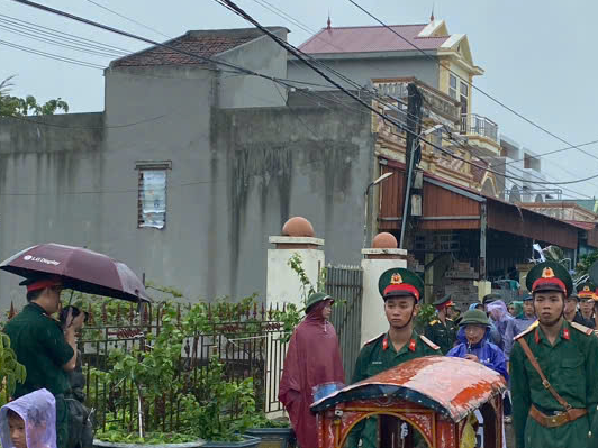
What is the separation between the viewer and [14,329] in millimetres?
7662

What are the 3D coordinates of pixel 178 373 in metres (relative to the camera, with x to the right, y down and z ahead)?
(-1.13, 1.42, 10.74)

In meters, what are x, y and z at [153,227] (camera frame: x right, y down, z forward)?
(-3.18, 0.08, 25.32)

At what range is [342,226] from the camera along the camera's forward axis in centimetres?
2279

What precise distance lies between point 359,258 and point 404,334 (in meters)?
16.1

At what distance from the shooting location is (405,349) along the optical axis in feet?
22.0

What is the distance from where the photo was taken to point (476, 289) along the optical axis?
24.7 m

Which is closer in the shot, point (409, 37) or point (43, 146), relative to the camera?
point (43, 146)

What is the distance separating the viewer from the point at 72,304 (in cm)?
860

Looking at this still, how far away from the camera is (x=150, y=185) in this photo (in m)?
25.4

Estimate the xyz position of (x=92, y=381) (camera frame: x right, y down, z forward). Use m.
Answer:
(-1.86, 1.44, 10.45)

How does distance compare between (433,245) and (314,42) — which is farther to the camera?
(314,42)

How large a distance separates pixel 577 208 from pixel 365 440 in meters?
34.5

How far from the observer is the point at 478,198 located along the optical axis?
22.0 metres

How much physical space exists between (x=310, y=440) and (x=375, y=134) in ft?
48.0

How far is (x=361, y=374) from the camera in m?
6.80

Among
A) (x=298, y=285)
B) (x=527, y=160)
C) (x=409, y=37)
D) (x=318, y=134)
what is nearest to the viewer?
(x=298, y=285)

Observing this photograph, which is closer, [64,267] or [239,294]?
[64,267]

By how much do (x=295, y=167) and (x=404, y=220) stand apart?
336cm

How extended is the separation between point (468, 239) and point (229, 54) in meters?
7.02

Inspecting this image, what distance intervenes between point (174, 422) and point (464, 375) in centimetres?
538

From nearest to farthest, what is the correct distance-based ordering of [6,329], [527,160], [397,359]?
[397,359] < [6,329] < [527,160]

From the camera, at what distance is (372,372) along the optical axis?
268 inches
